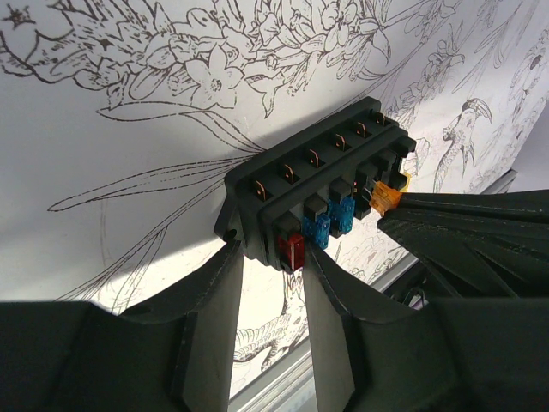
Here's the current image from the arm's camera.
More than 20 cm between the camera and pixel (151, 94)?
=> No.
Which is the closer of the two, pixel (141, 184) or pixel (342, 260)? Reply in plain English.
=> Looks like pixel (141, 184).
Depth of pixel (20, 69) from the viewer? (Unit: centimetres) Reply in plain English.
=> 7.8 cm or so.
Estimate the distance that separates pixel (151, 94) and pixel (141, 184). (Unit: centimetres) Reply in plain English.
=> Roughly 3.1 cm in a straight line.
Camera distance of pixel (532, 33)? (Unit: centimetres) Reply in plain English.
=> Pixel (532, 33) sits about 29.2 cm away.
